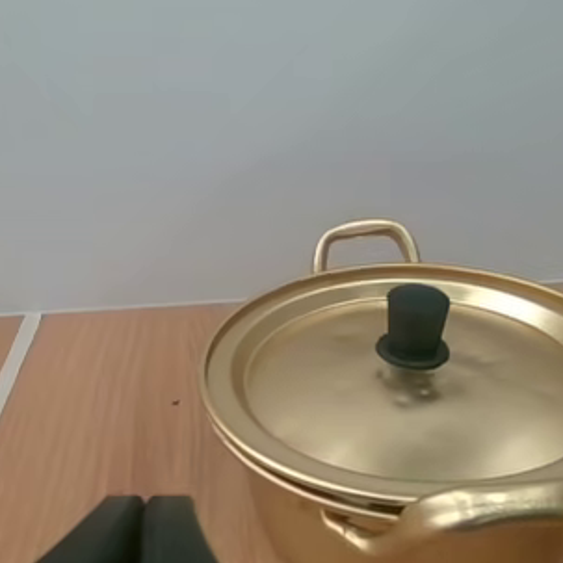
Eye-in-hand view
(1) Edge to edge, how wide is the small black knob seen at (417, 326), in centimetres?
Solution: Around 2.0 cm, I'd say.
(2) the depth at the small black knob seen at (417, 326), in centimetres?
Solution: Around 26.6 cm.
